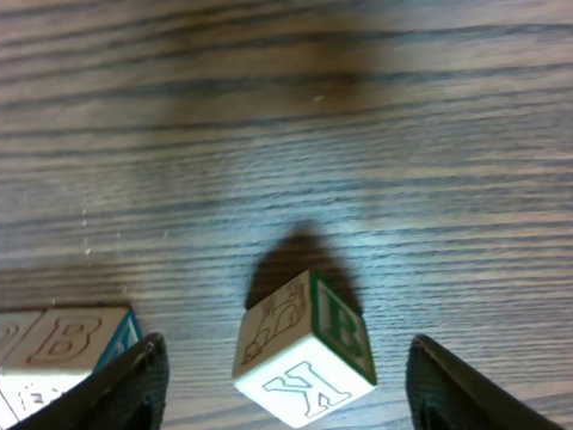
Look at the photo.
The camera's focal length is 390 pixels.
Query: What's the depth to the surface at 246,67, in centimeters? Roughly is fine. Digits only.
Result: 10
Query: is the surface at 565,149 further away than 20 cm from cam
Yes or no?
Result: No.
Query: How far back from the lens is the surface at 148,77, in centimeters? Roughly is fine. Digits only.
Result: 10
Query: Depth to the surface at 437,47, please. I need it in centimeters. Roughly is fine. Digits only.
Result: 9
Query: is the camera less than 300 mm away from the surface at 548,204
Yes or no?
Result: Yes.
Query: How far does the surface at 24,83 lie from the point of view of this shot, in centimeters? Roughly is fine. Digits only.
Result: 10
